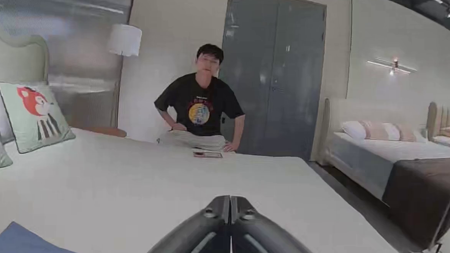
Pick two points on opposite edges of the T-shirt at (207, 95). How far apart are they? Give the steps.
True size ≈ 45.2 cm
Opposite edges: (185, 126), (219, 79)
Size in pixels = √((219 − 185)² + (126 − 79)²) = 58 px
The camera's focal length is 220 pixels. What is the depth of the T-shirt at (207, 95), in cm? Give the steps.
Distance from the camera = focal length × true size ÷ size in pixels = 220 × 45.2 ÷ 58 = 171.4 cm
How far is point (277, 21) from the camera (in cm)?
285.4
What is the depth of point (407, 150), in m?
1.789
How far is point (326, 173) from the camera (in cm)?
262.2
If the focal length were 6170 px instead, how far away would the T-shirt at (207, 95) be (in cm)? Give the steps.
Distance from the camera = focal length × true size ÷ size in pixels = 6170 × 45.2 ÷ 58 = 4808.3 cm
